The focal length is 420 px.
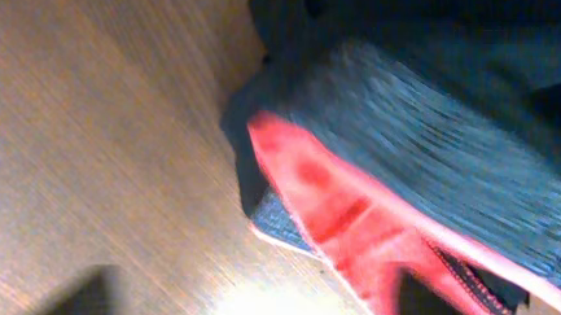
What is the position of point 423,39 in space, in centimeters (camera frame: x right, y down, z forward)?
(5.4, -4.5, 16.2)

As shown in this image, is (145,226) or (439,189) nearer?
(439,189)

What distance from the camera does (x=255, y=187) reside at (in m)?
0.24

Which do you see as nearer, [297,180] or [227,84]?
[297,180]

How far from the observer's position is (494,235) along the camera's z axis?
0.18 m

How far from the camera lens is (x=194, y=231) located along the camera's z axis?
0.31m

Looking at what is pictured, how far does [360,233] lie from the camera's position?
7.92 inches

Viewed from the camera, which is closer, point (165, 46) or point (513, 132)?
point (513, 132)

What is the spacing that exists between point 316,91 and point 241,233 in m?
0.18

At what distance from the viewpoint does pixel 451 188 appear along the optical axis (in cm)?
17.0

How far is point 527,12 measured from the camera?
0.17 metres

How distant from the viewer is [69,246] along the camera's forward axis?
300 millimetres

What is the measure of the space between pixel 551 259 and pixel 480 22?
100 millimetres

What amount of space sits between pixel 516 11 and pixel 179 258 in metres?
0.26

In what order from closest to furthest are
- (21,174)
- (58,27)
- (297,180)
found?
(297,180)
(58,27)
(21,174)

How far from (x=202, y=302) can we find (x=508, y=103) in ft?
0.83

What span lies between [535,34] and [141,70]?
221 millimetres

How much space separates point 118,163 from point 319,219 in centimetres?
16.2

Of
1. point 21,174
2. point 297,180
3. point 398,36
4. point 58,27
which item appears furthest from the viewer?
point 21,174

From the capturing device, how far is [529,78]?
0.558ft

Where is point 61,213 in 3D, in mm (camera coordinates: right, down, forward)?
(-157, 40, 293)

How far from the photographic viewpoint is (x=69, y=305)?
0.07 m

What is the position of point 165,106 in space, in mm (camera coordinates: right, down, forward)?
(-79, -35, 283)
